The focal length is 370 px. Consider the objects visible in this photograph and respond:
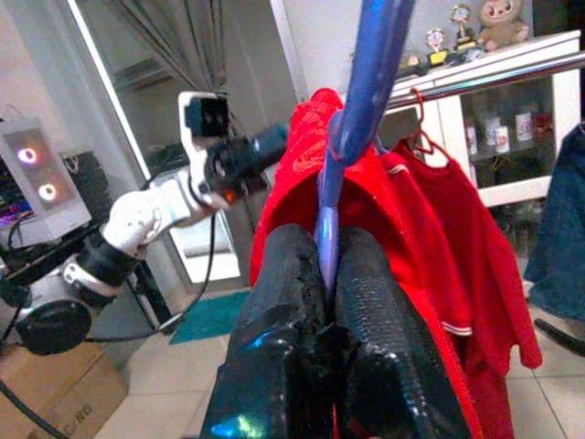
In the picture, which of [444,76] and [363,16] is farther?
[444,76]

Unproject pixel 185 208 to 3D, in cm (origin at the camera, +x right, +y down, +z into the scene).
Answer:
(-11.0, -0.9, 39.2)

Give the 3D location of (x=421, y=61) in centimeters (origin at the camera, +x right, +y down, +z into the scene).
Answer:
(43.2, -49.3, 114.1)

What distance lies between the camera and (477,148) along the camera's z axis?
1.08m

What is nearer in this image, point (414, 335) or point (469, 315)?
point (414, 335)

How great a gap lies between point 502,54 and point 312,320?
1.15 m

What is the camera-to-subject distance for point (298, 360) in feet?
0.18

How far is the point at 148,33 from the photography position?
1.24 m

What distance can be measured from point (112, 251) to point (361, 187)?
0.36m

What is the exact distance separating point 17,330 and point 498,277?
1.931 ft

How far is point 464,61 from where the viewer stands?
103.4 centimetres

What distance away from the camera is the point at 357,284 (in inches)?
2.64

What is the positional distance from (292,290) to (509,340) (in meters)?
0.63

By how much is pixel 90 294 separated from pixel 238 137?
0.762ft

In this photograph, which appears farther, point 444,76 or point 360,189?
point 444,76

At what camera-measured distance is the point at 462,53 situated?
1058 mm

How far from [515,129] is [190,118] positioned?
102.0 cm

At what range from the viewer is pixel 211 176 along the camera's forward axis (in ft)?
1.22

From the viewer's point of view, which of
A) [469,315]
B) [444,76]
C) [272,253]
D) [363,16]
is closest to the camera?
[363,16]

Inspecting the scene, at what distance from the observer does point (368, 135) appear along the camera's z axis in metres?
0.06

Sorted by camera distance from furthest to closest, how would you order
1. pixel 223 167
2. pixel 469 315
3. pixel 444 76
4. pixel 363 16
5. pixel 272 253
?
pixel 444 76, pixel 469 315, pixel 223 167, pixel 272 253, pixel 363 16

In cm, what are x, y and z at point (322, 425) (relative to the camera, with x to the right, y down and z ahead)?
(0.6, 3.3, 5.8)

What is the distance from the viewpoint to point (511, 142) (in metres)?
1.04
